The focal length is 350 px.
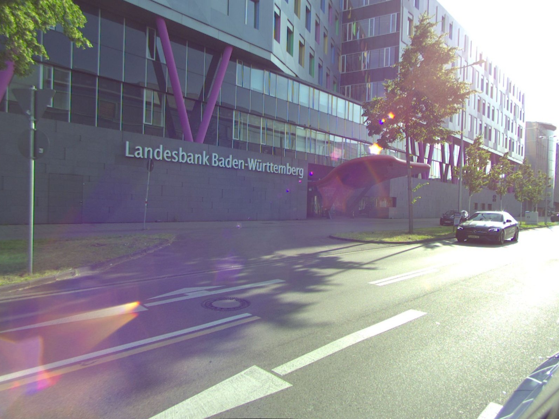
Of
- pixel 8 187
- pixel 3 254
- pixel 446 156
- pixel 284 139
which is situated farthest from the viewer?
pixel 446 156

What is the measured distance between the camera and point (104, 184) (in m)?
17.9

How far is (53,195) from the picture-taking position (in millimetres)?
16222

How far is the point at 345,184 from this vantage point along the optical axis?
34.4 metres

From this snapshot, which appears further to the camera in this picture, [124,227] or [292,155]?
[292,155]

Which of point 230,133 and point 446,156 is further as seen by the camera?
point 446,156

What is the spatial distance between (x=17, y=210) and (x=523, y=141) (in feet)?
308

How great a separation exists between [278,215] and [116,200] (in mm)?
12448

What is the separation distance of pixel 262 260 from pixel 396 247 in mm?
6162

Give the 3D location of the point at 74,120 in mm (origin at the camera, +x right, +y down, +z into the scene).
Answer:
(-11061, -4625, 18091)

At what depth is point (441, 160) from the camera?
51.8 meters

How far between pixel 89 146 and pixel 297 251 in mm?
12835

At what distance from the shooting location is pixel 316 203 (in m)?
34.8

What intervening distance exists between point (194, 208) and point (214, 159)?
339 centimetres

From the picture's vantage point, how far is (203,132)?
874 inches

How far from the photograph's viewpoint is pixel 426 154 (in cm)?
4589

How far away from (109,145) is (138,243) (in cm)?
955

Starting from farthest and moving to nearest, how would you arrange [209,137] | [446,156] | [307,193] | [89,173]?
[446,156] → [307,193] → [209,137] → [89,173]

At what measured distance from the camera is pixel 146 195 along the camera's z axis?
19.5 m

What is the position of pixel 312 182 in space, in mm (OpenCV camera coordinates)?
(3129, -2480, 32984)

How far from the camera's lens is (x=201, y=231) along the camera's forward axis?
16355 mm

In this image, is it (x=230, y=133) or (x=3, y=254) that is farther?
(x=230, y=133)

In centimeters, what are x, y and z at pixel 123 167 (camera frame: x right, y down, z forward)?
(-855, -221, 1856)
